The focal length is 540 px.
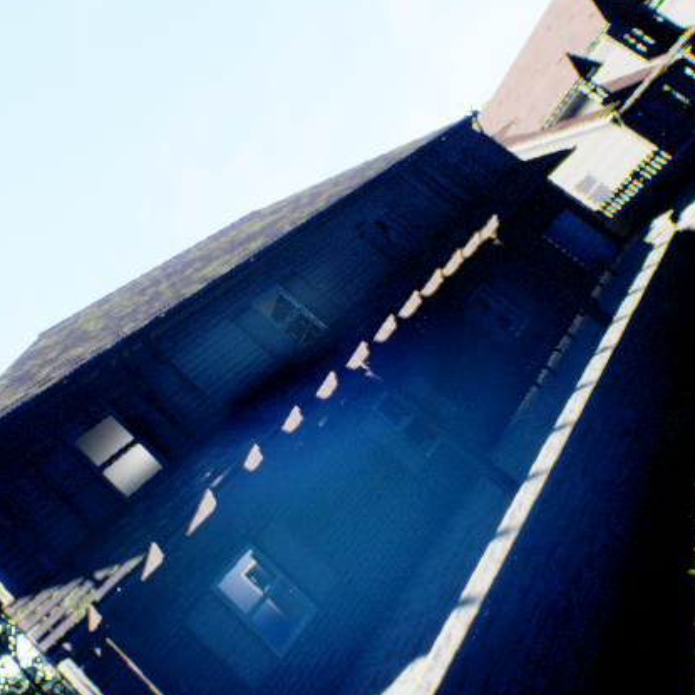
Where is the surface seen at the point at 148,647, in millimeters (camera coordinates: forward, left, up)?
(7382, 2972, -4472)

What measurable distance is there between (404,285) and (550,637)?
376 inches

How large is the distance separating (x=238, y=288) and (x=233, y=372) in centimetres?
232

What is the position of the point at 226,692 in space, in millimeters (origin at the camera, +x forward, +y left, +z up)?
(7467, 1796, -5131)

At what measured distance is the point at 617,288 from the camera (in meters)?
14.5

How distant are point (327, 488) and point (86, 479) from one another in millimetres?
4359

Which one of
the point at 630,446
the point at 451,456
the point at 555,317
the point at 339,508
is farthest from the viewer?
the point at 555,317

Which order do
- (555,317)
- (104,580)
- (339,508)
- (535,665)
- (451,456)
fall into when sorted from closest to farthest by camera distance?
(535,665), (104,580), (339,508), (451,456), (555,317)

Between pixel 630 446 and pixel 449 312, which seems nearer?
pixel 630 446

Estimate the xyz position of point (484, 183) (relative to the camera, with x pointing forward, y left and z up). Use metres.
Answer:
(21.54, -4.99, 6.10)

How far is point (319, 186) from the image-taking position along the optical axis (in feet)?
66.3

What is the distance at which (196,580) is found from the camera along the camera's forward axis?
26.9 ft

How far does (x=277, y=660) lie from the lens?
7967mm

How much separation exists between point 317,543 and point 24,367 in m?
7.77

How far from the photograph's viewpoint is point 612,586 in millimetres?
4989

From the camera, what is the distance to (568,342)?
1435 centimetres

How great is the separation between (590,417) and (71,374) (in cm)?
799

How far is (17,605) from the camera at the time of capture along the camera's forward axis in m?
6.91

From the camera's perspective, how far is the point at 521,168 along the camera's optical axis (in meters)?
19.6

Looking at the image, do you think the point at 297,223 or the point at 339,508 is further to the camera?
the point at 297,223

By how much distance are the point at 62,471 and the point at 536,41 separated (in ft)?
134

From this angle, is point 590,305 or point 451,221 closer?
point 590,305

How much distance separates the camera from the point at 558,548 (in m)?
5.01
